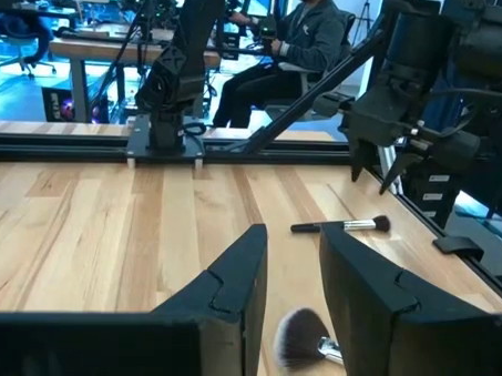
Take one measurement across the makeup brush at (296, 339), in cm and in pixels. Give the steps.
True span ≈ 4.7 cm
Edges: (275, 342), (328, 335)
Span in the image = √((328 − 275)² + (342 − 335)²) = 53 px
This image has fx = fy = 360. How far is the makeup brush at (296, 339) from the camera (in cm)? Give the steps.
Depth = focal length × true span ÷ span in the image = 360 × 4.7 ÷ 53 = 31.9 cm
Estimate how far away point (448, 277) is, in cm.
41.4
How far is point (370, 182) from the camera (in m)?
0.630
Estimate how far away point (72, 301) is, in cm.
32.7
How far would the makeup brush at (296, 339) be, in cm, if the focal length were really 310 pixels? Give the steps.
Depth = focal length × true span ÷ span in the image = 310 × 4.7 ÷ 53 = 27.5 cm
